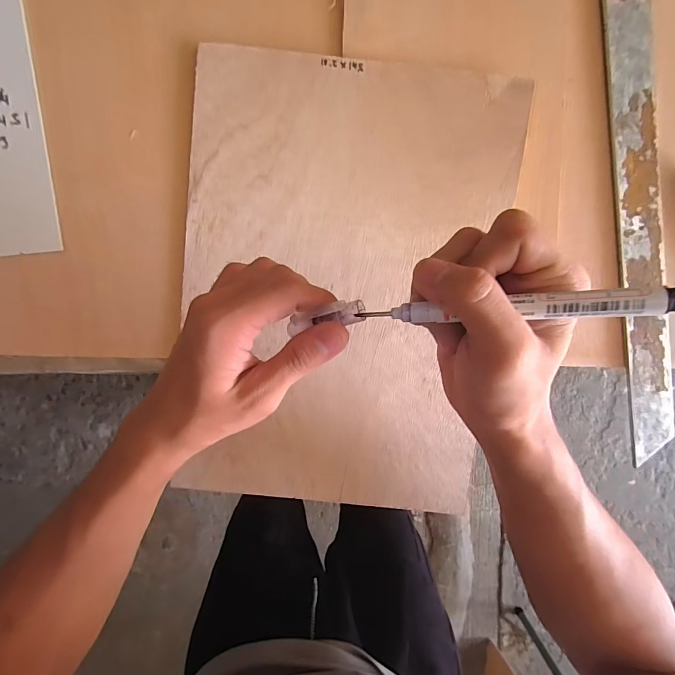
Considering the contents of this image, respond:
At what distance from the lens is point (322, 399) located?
0.326 meters

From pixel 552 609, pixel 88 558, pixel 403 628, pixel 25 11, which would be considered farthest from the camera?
pixel 403 628

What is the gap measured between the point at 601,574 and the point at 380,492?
0.165 m

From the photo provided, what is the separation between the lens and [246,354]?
0.187 meters

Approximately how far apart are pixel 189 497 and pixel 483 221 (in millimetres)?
1158

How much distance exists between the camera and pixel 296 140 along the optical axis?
0.299 m

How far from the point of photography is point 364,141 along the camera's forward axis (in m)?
0.299

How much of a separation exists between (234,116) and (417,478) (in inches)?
13.42

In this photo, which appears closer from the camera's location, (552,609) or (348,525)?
(552,609)

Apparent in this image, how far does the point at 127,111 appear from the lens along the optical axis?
298mm

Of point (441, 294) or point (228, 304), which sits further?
point (228, 304)

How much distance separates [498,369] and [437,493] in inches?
8.86

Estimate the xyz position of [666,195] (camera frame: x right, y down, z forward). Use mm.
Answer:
(279, -120, 316)

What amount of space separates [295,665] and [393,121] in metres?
0.528

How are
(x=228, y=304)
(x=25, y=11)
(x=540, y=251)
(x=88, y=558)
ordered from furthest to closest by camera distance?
(x=25, y=11), (x=88, y=558), (x=228, y=304), (x=540, y=251)

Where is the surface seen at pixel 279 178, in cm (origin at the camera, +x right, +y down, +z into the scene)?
(-4.8, -13.0, 30.4)

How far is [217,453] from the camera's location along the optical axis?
1.089 ft

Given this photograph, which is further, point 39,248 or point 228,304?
point 39,248

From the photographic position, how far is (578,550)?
21.7cm

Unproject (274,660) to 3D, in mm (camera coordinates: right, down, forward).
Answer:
(-67, 342, 393)

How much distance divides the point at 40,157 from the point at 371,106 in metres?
0.270

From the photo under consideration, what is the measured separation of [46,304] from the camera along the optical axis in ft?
1.046

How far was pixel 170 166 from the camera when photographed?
30.3 cm
